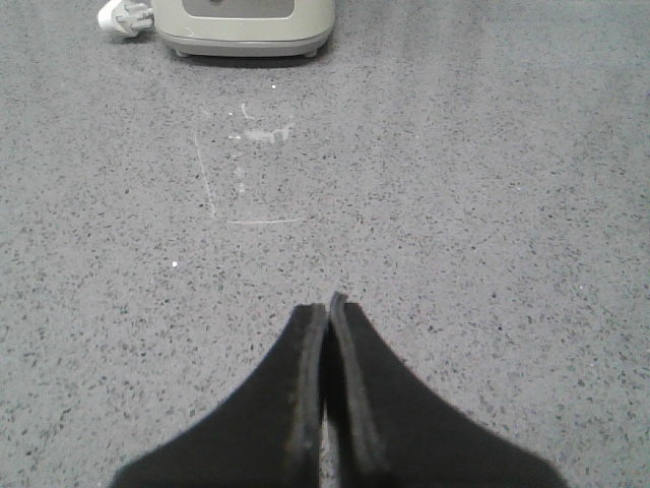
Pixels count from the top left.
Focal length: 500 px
Query: Is the camera more than 21 inches away from point (573, 66)? Reply YES or NO.
Result: NO
Query: Distance, point (9, 411) to point (573, 66)? A rough figure will do. Write numbers in words.
Result: eighteen inches
Query: depth of point (216, 304)
A rough figure will do. Write numbers in words.
Result: ten inches
Query: What's the depth to point (251, 199)? A rough figure will do. Write numbers in words.
Result: twelve inches
Query: Can you tell me whether point (321, 33) or point (9, 411) is closer to the camera?
Result: point (9, 411)
Query: how far point (591, 207) from point (420, 218)
A rough figure will do. Write numbers in words.
Result: four inches
